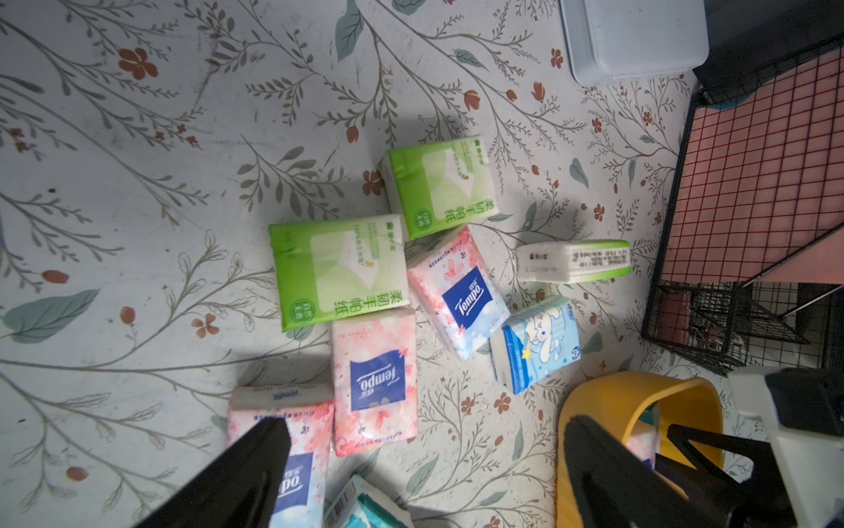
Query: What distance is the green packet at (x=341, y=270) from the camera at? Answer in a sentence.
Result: The range from the camera to the green packet at (x=341, y=270) is 16.3 centimetres.
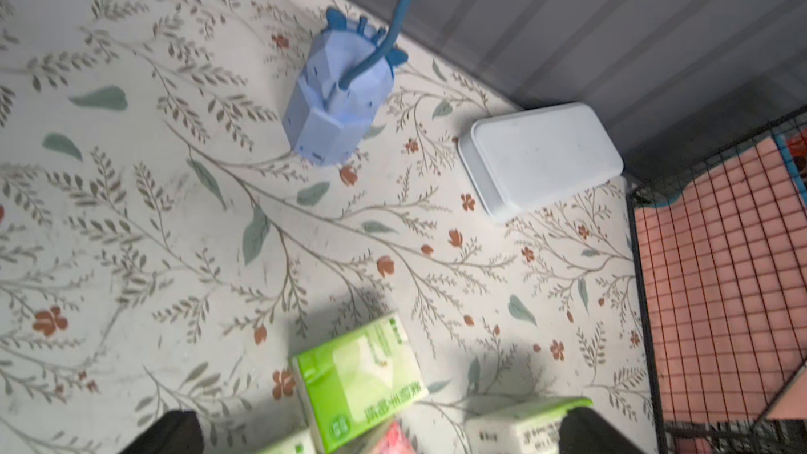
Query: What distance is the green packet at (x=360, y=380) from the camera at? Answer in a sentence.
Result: The range from the camera to the green packet at (x=360, y=380) is 22.7 centimetres.
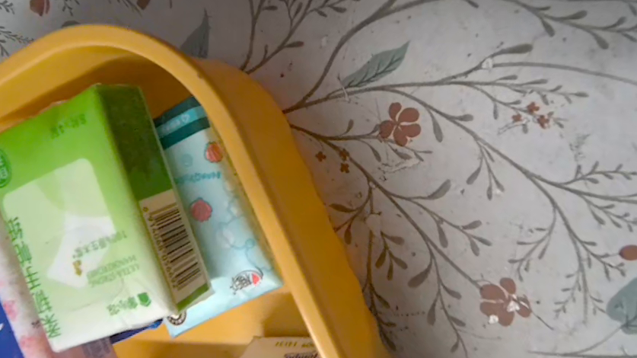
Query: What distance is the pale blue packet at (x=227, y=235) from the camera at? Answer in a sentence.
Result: The range from the camera to the pale blue packet at (x=227, y=235) is 19.3 centimetres.
